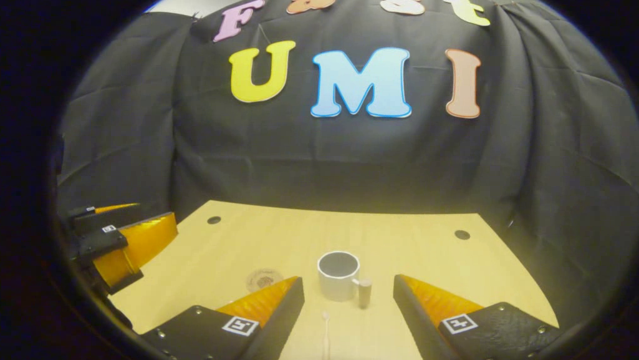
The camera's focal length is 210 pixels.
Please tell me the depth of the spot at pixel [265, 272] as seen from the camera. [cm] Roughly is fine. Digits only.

42

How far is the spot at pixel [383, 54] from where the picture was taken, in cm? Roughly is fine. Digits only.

58

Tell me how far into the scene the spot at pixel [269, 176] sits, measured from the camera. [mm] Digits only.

812

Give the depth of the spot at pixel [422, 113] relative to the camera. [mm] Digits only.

616

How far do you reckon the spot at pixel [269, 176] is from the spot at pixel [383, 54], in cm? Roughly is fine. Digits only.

71

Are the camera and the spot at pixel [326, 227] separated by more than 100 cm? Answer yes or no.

no

